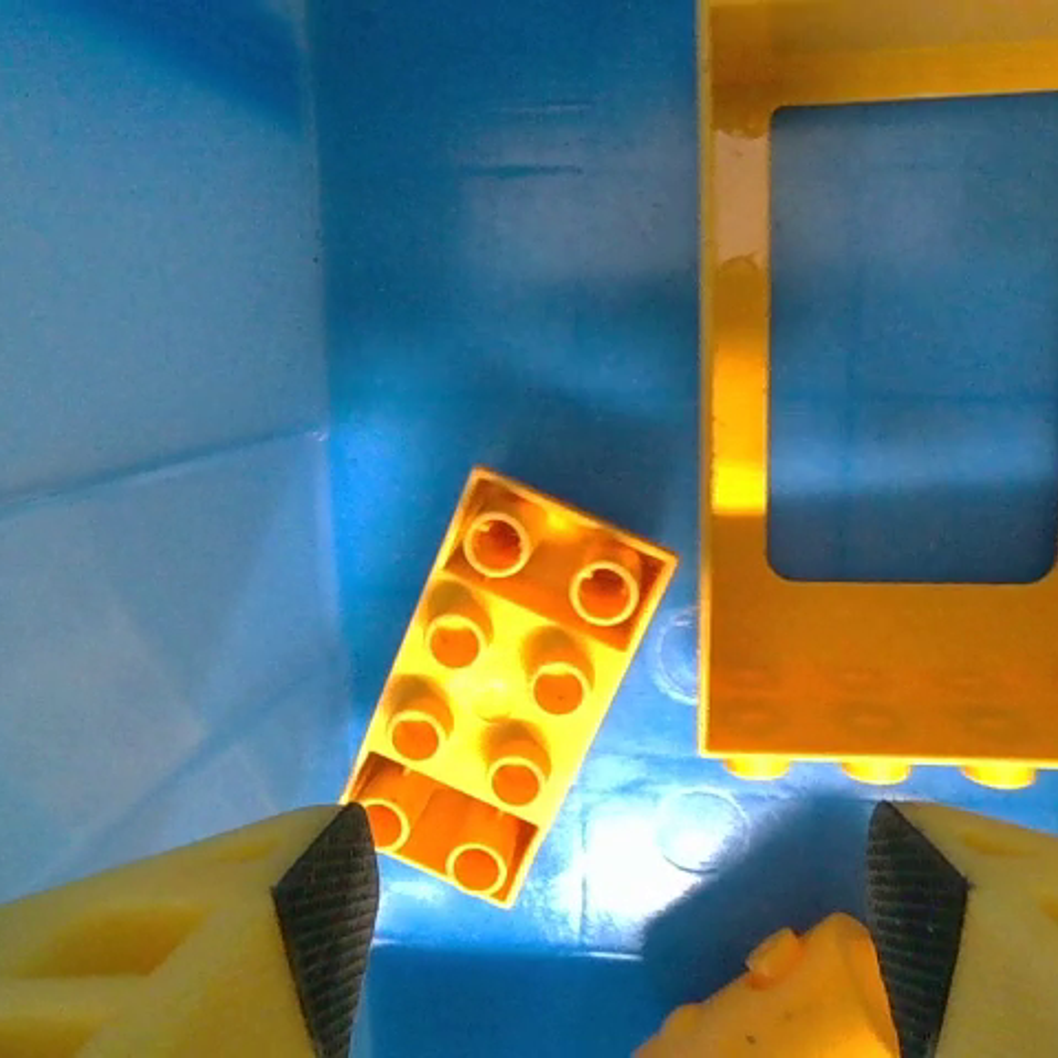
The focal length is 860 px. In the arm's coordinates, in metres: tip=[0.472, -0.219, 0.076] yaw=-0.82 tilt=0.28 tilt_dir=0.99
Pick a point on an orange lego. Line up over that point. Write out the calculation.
Orange lego: at (538, 600)
Spot straight below the gripper: (637, 681)
Error right in the picture ≈ -0.013 m
Error up in the picture ≈ 0.019 m
Picture right, in the arm's axes = (cos(yaw), sin(yaw)) = (cos(-0.82), sin(-0.82)) = (0.682, -0.731)
Picture up, in the arm's axes = (-sin(yaw), cos(yaw)) = (0.731, 0.682)
Move = error right × picture right + error up × picture up = -0.013 × (0.682, -0.731) + 0.019 × (0.731, 0.682) = (0.005, 0.022) m
Target = tip + move = (0.472, -0.219) + (0.005, 0.022) = (0.477, -0.197) m
Distance to move = √(0.005² + 0.022²) = 0.023 m
Lined up before moving (within 0.02 m)? 0.023 ≥ 0.02, so no
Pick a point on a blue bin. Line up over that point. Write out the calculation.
Blue bin: at (250, 265)
Spot straight below the gripper: (637, 681)
Error right in the picture ≈ -0.052 m
Error up in the picture ≈ 0.066 m
Picture right, in the arm's axes = (cos(yaw), sin(yaw)) = (cos(-0.82), sin(-0.82)) = (0.682, -0.731)
Picture up, in the arm's axes = (-sin(yaw), cos(yaw)) = (0.731, 0.682)
Move = error right × picture right + error up × picture up = -0.052 × (0.682, -0.731) + 0.066 × (0.731, 0.682) = (0.013, 0.083) m
Target = tip + move = (0.472, -0.219) + (0.013, 0.083) = (0.485, -0.136) m
Distance to move = √(0.013² + 0.083²) = 0.084 m
Lined up before moving (within 0.02 m)? 0.084 ≥ 0.02, so no
